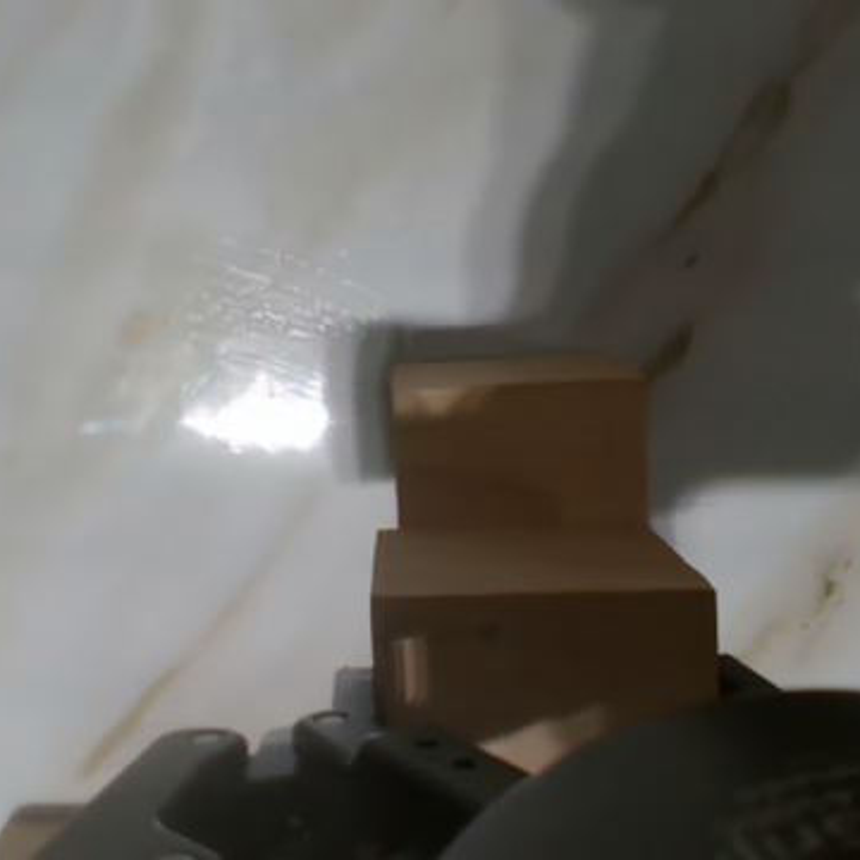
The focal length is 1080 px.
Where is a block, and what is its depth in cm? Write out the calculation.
Pixel: (519, 428)
Edge pixels: (392, 445), (643, 440)
Apparent span = √((643 - 392)² + (445 - 440)²) = 251 px
Actual span ≈ 5.9 cm
Depth = focal length × actual span / apparent span = 1080 × 5.9 / 251 = 25.4 cm
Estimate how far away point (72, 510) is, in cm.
32.6
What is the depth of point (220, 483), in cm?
32.2
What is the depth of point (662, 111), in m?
0.297
